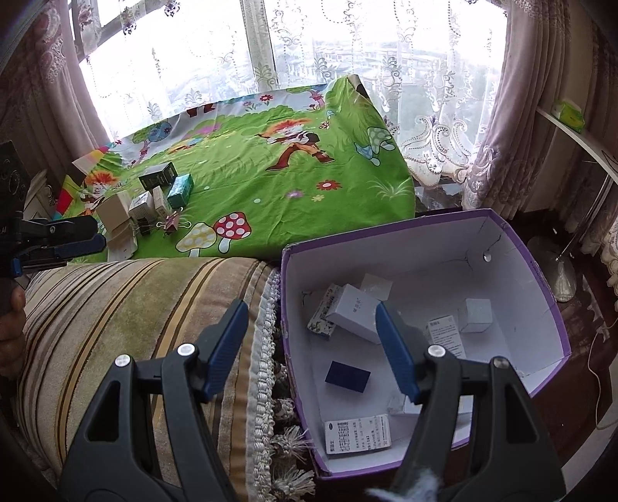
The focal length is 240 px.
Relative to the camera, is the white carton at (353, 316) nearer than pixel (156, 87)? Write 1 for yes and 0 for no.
1

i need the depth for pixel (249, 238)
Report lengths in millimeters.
Its depth is about 290 mm.

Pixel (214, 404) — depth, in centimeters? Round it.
Maybe 10 cm.

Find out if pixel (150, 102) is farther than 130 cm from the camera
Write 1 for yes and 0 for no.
0

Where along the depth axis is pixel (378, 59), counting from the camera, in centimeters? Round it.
About 60 cm.

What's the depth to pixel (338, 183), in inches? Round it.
14 in or so.

